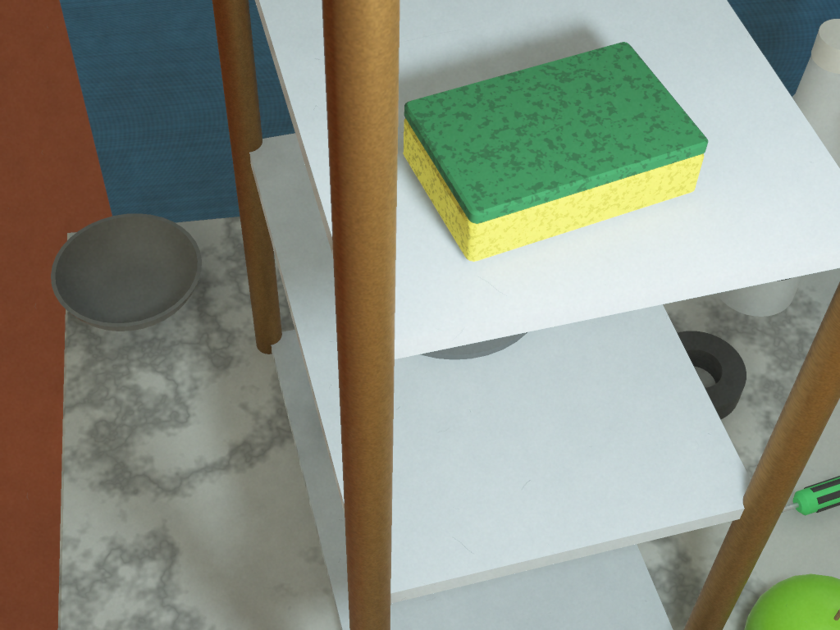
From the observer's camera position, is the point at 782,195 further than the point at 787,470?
No

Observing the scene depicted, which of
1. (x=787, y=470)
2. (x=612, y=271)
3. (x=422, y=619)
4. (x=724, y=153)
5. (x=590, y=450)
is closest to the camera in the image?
(x=612, y=271)

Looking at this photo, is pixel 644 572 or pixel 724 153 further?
pixel 644 572

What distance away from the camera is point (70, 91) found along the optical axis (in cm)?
203.5

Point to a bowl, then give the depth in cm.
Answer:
[126, 271], 91.0 cm

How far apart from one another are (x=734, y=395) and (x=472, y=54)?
1.376ft

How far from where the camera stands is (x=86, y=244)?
2.963ft

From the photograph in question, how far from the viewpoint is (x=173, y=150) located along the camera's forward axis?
1257 mm

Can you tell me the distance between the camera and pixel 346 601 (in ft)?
2.452

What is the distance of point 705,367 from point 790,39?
53.8 cm

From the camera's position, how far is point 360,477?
453 millimetres

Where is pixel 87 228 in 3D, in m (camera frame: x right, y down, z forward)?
(-0.239, -0.062, 0.901)

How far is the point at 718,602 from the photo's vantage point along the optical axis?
647mm

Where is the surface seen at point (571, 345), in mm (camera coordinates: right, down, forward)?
(77, 16, 639)

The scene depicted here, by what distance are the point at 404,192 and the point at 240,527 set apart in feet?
1.302

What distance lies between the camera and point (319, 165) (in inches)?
17.97

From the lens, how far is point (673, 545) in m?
0.788

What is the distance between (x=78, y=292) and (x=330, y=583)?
289mm
